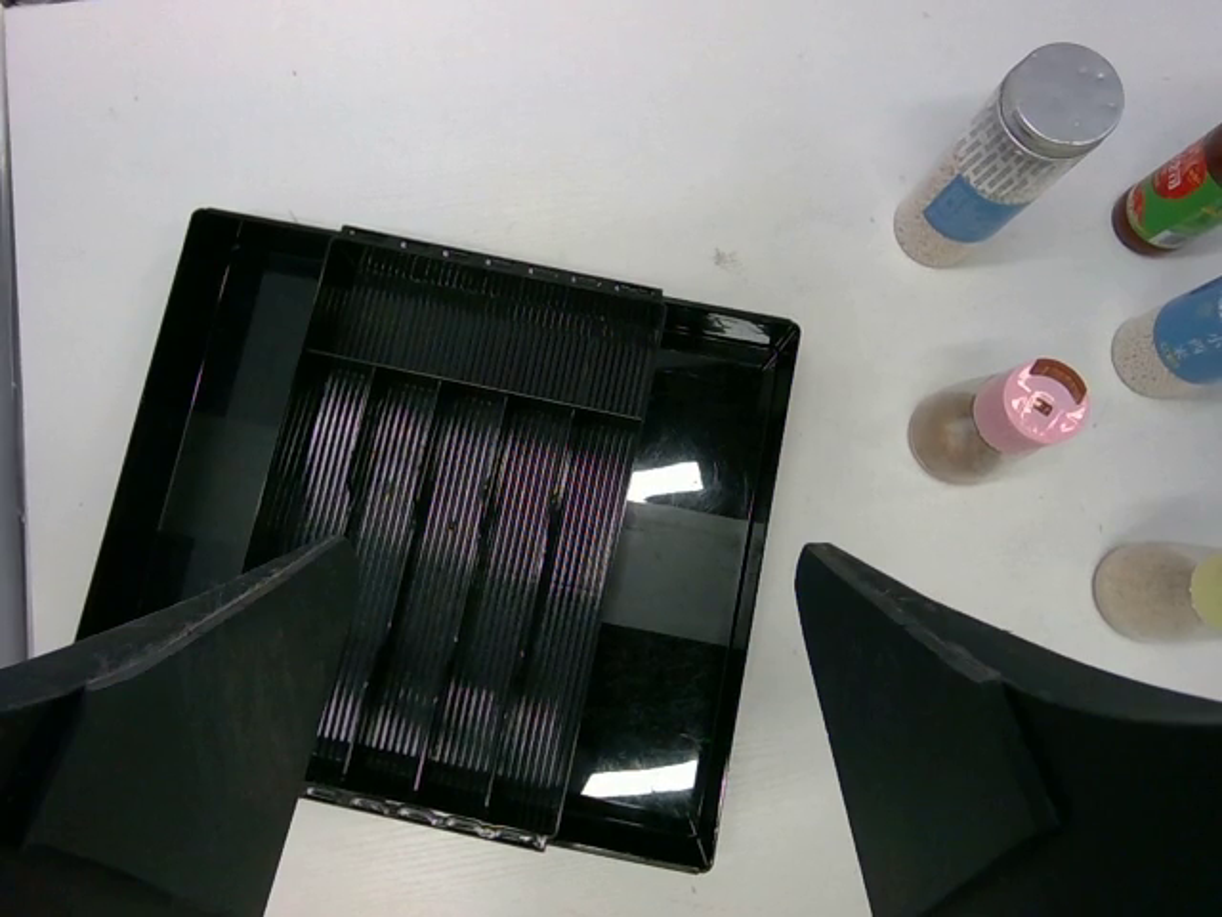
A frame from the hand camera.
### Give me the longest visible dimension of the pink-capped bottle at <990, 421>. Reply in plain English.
My estimate is 112 mm.

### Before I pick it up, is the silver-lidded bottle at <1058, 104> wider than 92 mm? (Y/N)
N

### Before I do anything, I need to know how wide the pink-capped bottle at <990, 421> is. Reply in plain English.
Around 47 mm across.

